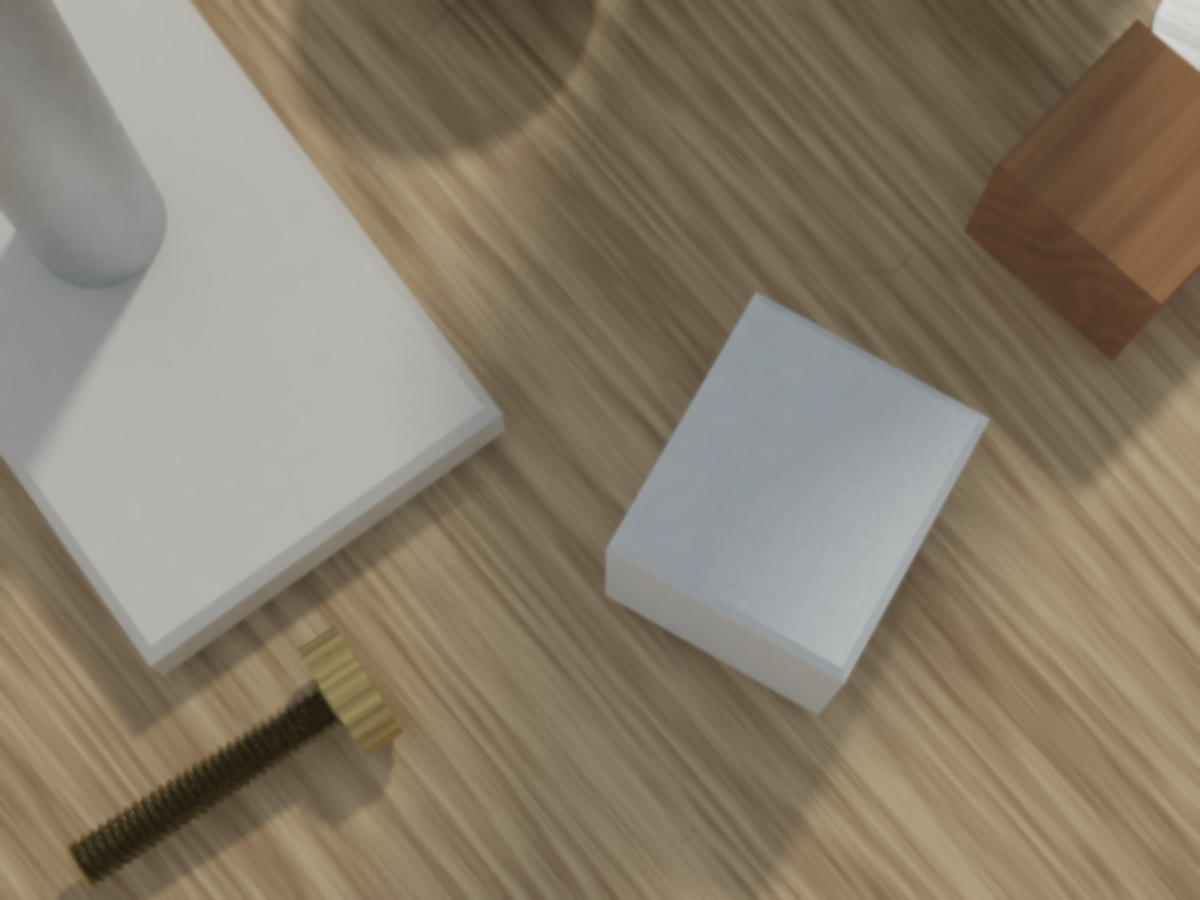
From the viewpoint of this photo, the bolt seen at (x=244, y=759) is 13.1 inches away.
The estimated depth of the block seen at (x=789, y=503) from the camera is 12.2 inches.
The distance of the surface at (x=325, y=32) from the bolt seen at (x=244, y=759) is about 4.8 inches.
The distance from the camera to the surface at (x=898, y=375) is 12.4 inches.
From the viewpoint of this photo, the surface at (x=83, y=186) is 12.1 inches away.
